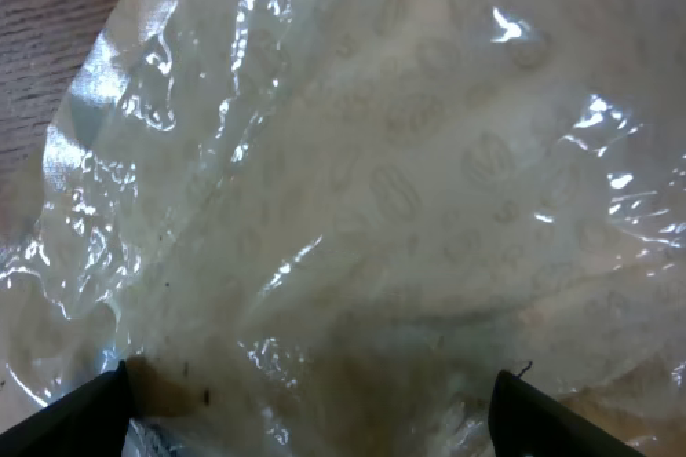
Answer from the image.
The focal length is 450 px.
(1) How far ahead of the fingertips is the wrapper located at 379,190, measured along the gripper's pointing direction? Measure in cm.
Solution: 1.5 centimeters forward.
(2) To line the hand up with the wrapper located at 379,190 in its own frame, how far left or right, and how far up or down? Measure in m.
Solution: You'd move 0.014 meters right and 0.040 meters up.
